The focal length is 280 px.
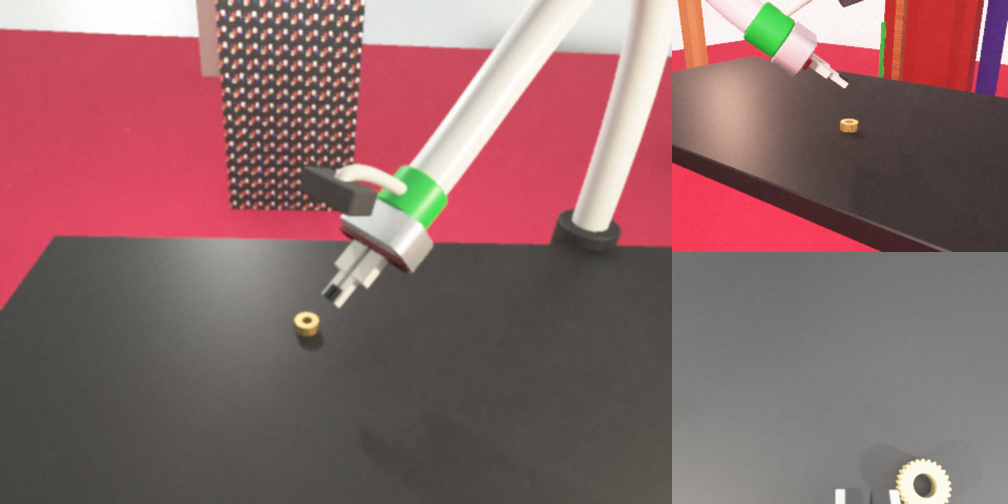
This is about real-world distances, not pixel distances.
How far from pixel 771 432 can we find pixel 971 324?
152mm

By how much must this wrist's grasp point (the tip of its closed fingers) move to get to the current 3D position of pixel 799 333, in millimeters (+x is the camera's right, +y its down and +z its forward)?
(-39, -77, 93)

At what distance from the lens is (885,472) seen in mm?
168

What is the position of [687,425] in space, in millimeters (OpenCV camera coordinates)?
(-98, 30, 182)

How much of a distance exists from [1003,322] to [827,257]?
5.39 inches

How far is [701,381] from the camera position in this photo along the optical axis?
191mm

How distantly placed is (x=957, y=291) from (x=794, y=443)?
15.6 cm

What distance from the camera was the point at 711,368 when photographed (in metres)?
0.195

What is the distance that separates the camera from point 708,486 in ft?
0.555

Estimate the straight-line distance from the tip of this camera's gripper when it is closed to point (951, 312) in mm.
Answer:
147

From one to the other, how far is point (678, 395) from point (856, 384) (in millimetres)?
119

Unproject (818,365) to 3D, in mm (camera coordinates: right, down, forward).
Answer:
(-14, -8, 192)

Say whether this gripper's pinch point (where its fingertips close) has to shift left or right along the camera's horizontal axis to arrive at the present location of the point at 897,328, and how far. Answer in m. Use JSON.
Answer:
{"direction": "right", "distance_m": 0.030}

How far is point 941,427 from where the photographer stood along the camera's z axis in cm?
17.5

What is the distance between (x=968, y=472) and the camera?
166mm

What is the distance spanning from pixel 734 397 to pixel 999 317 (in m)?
0.188

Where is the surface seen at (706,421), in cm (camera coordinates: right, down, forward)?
(-8.7, 2.8, 18.2)

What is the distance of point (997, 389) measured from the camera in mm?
182

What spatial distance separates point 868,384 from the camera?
18.6 centimetres

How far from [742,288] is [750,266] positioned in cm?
2.1

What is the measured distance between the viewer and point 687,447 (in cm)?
17.7
